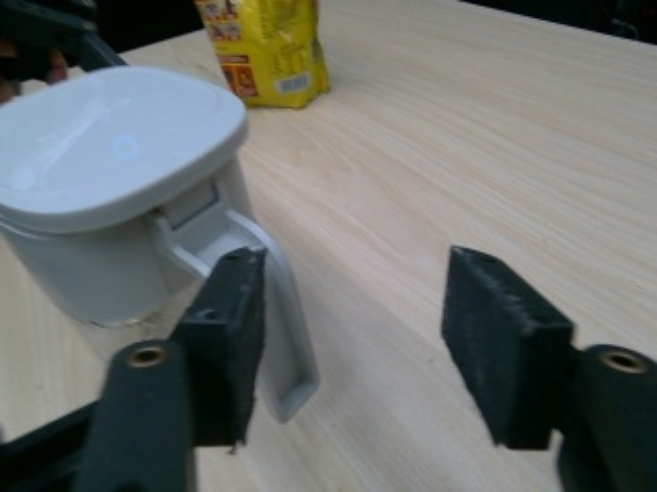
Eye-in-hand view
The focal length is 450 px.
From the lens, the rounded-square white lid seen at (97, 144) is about 12 centimetres away.
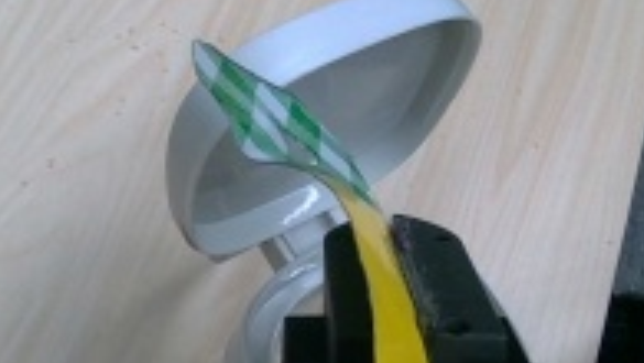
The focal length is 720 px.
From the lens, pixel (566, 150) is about 36 centimetres away.
